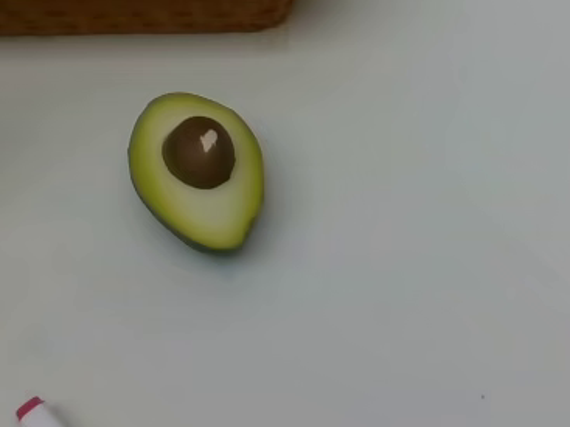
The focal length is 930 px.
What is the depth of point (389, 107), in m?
0.518
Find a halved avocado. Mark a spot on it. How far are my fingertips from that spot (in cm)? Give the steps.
Where the fingertips would meet: at (325, 362), depth ≈ 12.0 cm
Halved avocado: at (196, 163), depth ≈ 44.1 cm
Ahead = object depth − fingertip depth = 44.1 − 12.0 = 32.1 cm
Right of the fingertips ≈ -4.8 cm
Down from the fingertips ≈ -1.1 cm
Straight-line distance = √(ahead² + right² + down²) = √(32.1² + (-4.8)² + (-1.1)²) = 32.5 cm
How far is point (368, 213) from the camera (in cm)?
46.8
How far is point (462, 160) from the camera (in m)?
0.488
